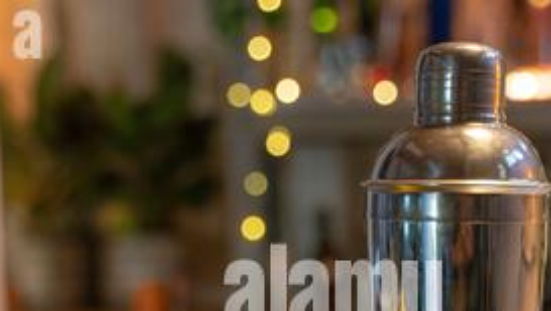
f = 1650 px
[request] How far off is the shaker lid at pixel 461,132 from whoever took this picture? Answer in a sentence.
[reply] In this image, the depth of the shaker lid at pixel 461,132 is roughly 75.5cm.
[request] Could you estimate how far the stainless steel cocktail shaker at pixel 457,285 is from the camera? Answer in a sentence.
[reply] As far as I can tell, the stainless steel cocktail shaker at pixel 457,285 is 76.2cm from the camera.
